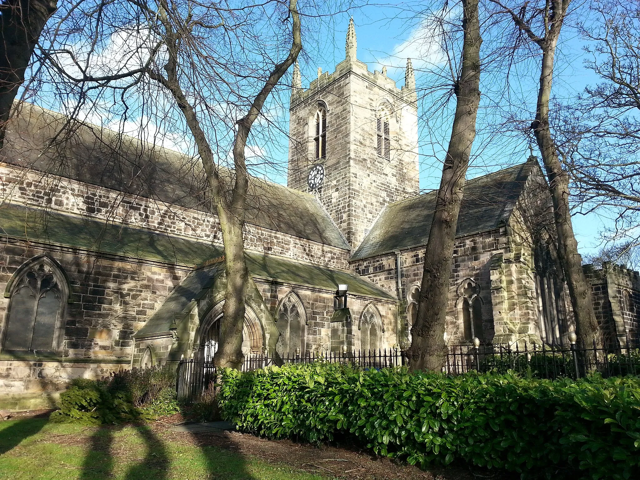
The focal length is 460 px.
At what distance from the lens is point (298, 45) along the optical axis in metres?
11.7

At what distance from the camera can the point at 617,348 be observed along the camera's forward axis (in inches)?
268

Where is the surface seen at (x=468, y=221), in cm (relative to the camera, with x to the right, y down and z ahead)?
(639, -79, 1981)

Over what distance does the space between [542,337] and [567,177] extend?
8.57m

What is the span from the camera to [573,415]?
14.6ft

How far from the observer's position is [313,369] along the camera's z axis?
8.09 meters

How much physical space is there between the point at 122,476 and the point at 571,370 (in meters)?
9.94

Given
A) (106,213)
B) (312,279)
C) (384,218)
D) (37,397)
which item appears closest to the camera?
(37,397)

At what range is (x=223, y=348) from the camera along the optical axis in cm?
1026

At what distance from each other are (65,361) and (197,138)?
7.62m

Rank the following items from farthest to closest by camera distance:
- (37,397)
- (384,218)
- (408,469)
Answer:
1. (384,218)
2. (37,397)
3. (408,469)

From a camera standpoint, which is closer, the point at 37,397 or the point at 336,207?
the point at 37,397

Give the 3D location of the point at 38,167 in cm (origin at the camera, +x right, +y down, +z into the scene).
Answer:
(-946, -245, 1552)

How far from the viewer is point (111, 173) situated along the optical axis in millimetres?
7996

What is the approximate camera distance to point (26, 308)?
12.3 m

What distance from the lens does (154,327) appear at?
13.4 m

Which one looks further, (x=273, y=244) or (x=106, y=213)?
(x=273, y=244)

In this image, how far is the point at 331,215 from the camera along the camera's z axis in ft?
87.6

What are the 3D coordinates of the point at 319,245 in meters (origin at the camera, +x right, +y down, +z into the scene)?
(-0.04, 0.26, 22.91)

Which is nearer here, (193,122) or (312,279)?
(193,122)

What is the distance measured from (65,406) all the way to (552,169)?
1263 centimetres

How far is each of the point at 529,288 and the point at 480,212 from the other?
4139 millimetres

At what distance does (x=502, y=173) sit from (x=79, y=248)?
18065 millimetres
